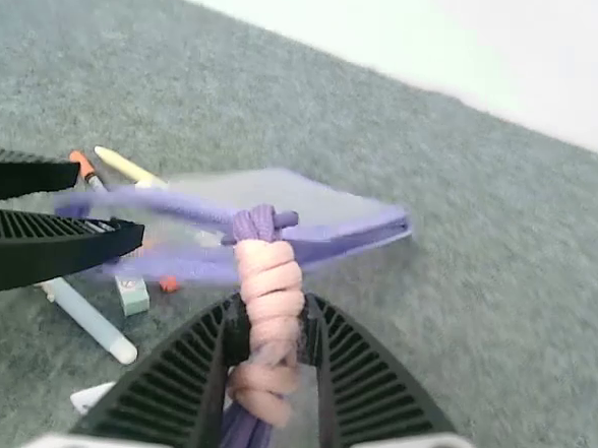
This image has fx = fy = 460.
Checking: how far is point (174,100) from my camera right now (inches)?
around 17.0 in
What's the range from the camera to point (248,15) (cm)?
around 53.3 cm
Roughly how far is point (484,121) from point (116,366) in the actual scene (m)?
around 0.453 m
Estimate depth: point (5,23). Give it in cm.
around 44.5 cm
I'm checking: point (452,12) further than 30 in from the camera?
no
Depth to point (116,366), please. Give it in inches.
around 10.9 in
